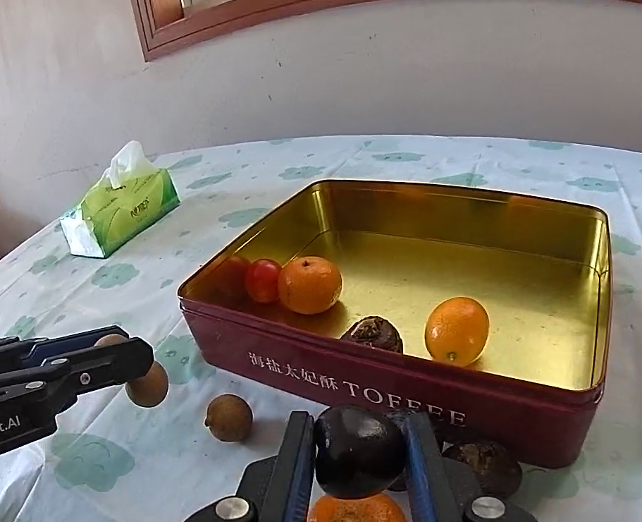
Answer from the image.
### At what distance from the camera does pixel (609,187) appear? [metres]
Somewhere near 0.390 metres.

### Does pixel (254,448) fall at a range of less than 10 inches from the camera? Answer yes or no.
Yes.

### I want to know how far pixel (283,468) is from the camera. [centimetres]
It's about 8.8 centimetres away.

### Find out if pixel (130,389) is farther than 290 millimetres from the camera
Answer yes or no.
No.

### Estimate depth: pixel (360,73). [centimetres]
The camera is 72.5 centimetres from pixel (360,73).

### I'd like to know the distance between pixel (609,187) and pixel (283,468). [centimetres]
It's about 45.7 centimetres.

